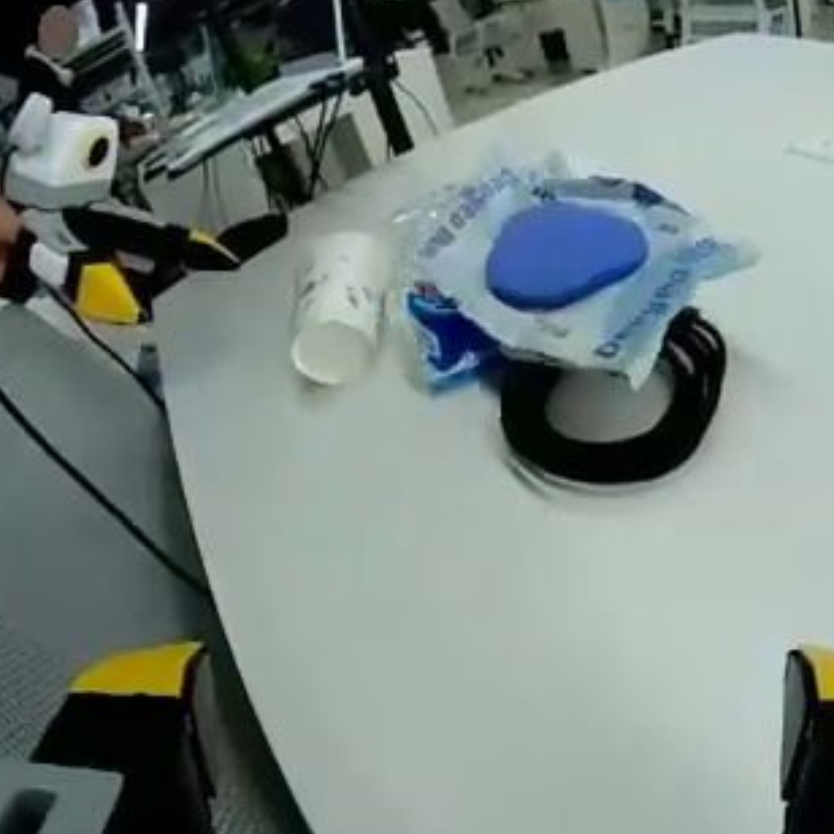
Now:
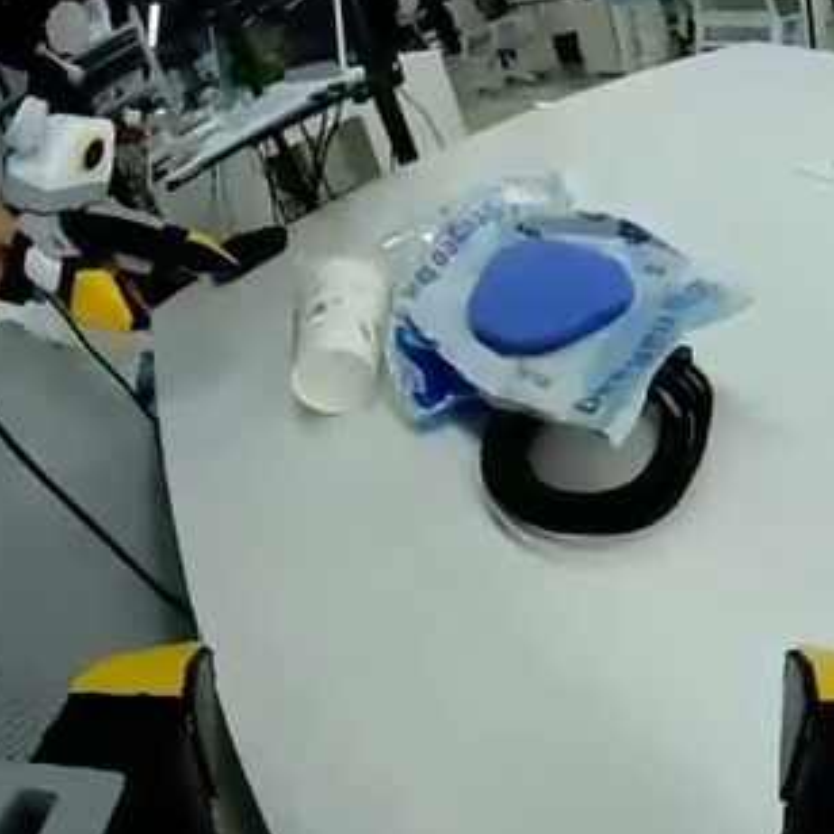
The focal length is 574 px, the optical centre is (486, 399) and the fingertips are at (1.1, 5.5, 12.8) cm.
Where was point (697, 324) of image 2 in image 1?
[709, 276]
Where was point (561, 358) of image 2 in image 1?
[578, 310]
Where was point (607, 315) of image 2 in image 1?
[623, 270]
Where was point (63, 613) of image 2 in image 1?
[71, 583]
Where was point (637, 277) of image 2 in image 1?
[651, 236]
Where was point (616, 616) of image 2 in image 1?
[627, 572]
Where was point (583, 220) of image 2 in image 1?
[598, 184]
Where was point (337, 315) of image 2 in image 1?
[328, 289]
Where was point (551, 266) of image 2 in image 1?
[566, 227]
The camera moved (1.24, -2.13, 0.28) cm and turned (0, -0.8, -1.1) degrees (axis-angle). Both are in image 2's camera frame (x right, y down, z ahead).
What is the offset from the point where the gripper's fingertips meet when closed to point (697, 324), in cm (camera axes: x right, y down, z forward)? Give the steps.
Match in image 1: (709, 276)
Lens distortion: too large to triangulate
Depth ≈ 23.5 cm
Right of the camera ≈ 9.1 cm
Down from the camera ≈ -3.2 cm
From the fingertips = (right, down, depth) − fingertips = (9.1, -3.2, 23.5) − (1.1, 5.5, 12.8) = (8.0, -8.7, 10.7) cm
Between the fingers? no
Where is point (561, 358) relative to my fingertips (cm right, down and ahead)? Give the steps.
Match in image 1: (578, 310)
Lens distortion: small
Corrected for the turn = (578, 310) rotated by (0, 0.8, 1.1) degrees = (588, 312)
Parallax in y = 312 − 358 = -46 px
Pixels from centre = 312 − 399 = -87 px
Depth = (focal length × move down − pixels from centre × move ahead) ÷ parallax = (574 × (-2.13) − (-87) × 0.28) ÷ (-46) = (-1222.62 − (-24.36)) ÷ (-46) = -1198.26 ÷ (-46) = 26.0 cm
Right of the camera = (x − centre x) × depth ÷ focal length = (561 − 486) × 26.0 ÷ 574 = 3.4 cm
Down from the camera = (y − centre y) × depth ÷ focal length = (358 − 399) × 26.0 ÷ 574 = -1.9 cm
From the fingertips = (right, down, depth) − fingertips = (3.4, -1.9, 26.0) − (1.1, 5.5, 12.8) = (2.3, -7.4, 13.2) cm
Between the fingers? no
